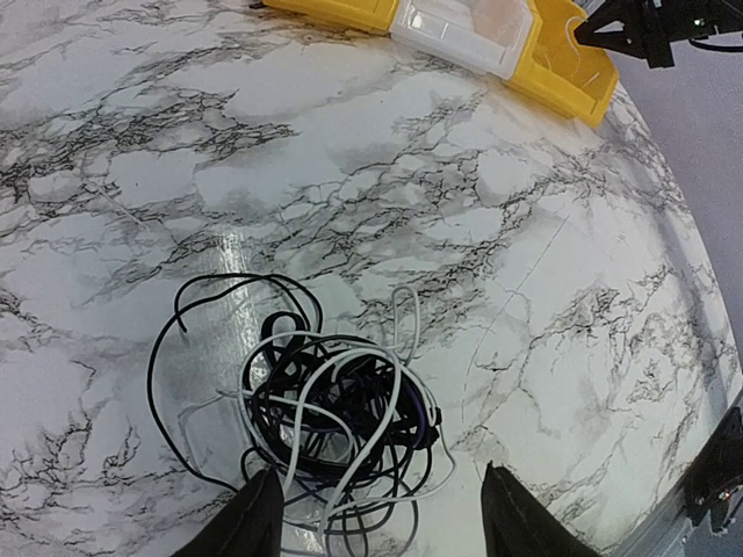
On the image's horizontal axis, does the yellow bin at pixel (369, 16) fall left or right of the translucent white bin at pixel (481, 40)?

left

Moving forward 20 centimetres, would the gripper's fingertips stop short of the yellow bin at pixel (369, 16)?

Yes.

